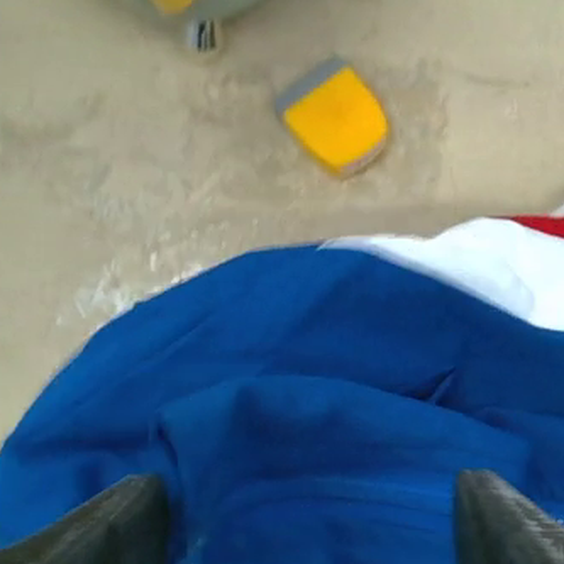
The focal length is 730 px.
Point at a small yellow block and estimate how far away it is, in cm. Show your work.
Pixel: (336, 117)
Edges: (303, 77), (370, 160)
Span in pixels = √((370 - 303)² + (160 - 77)²) = 107 px
True span ≈ 5.5 cm
Distance = focal length · true span / span in pixels = 730 · 5.5 / 107 = 37.5 cm
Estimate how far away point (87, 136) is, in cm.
39.6
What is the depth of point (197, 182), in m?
0.385
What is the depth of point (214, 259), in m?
0.376
